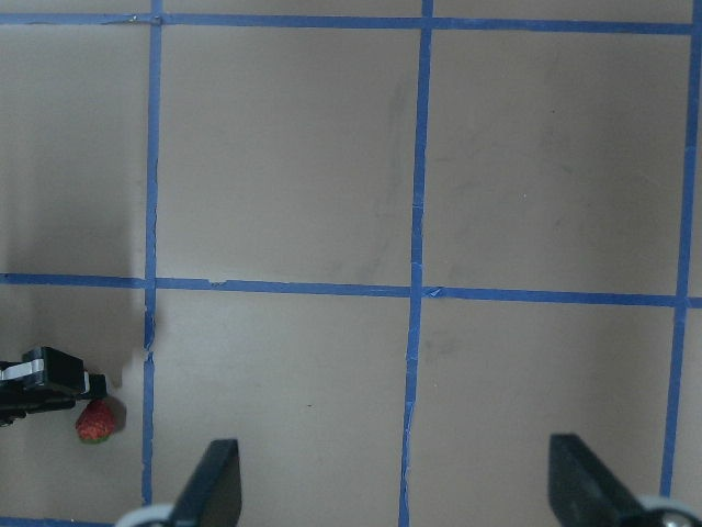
> Is the small red strawberry at x=95, y=422 to the gripper's left or to its right? Reply in plain English.
Left, no doubt.
> find the forward offset of the small red strawberry at x=95, y=422 from the fingertips along the gripper's axis
Reply in plain English.
28.2 cm in the pointing direction.
